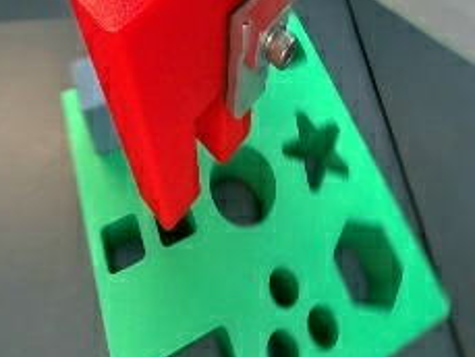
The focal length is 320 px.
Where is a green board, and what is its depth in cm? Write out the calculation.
Position in the image: (330, 279)
Edges: (97, 279), (383, 181)
Apparent size = sqrt((383 - 97)^2 + (279 - 181)^2) = 302 px
Actual size: about 23.0 cm
Depth = focal length * actual size / apparent size = 320 * 23.0 / 302 = 24.4 cm
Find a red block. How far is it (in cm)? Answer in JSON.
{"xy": [154, 7], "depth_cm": 9.7}
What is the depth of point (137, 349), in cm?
20.6
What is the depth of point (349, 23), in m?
0.40
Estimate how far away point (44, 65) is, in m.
0.34
